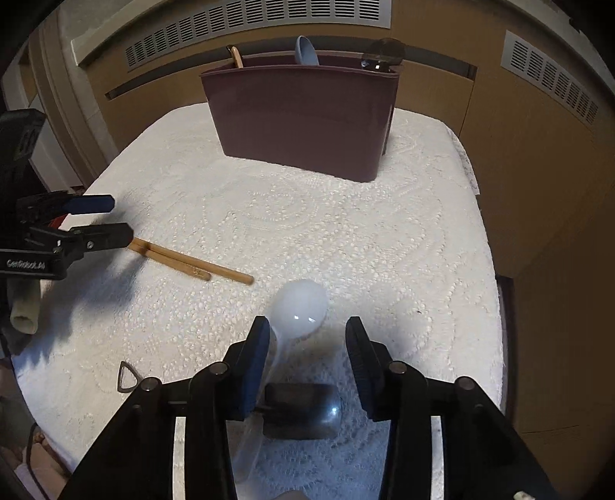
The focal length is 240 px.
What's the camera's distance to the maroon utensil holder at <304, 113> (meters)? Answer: Approximately 0.175 m
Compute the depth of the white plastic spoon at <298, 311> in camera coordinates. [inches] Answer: Approximately 5.6 in
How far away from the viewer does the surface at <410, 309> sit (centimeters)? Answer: Approximately 13.9 cm
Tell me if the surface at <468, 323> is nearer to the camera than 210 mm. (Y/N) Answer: Y
